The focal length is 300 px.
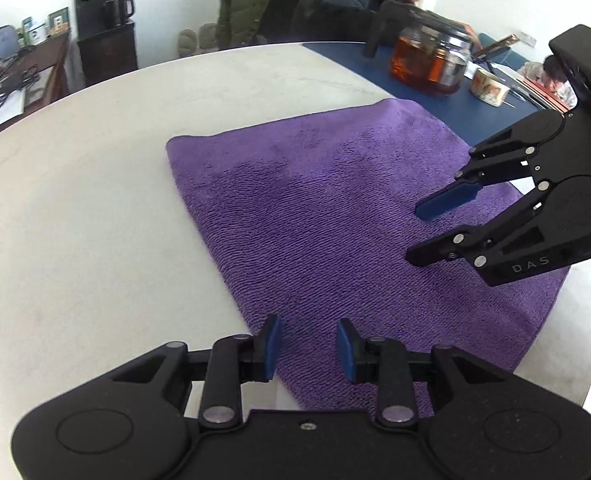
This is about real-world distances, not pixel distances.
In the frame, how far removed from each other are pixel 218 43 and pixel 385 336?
1.312 metres

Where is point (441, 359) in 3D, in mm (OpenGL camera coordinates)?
(45, -36, -80)

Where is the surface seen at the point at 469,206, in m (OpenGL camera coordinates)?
(0.149, 0.031, -0.229)

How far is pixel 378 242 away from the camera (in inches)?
7.63

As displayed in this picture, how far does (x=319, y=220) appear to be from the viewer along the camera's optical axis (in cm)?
20.1

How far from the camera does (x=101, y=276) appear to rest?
15.8cm

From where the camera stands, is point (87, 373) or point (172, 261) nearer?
point (87, 373)

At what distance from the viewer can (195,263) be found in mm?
171

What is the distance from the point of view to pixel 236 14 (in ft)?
2.937

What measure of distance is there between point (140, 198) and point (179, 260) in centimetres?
6.8

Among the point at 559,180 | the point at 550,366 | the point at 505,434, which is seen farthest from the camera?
the point at 550,366

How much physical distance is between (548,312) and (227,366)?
24.5cm

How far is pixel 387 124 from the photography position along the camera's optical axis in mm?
292

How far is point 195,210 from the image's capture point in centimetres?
19.5

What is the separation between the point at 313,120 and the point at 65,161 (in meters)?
0.252

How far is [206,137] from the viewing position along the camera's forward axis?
0.249 meters

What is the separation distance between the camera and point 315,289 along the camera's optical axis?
0.168 m

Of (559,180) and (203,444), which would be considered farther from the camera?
(559,180)

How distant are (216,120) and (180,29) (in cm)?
162.2

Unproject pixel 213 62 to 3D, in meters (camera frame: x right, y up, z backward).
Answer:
(-0.122, 0.261, -0.378)

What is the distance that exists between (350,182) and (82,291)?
205 millimetres

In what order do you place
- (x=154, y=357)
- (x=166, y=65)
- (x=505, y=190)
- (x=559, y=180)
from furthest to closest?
(x=166, y=65), (x=505, y=190), (x=559, y=180), (x=154, y=357)
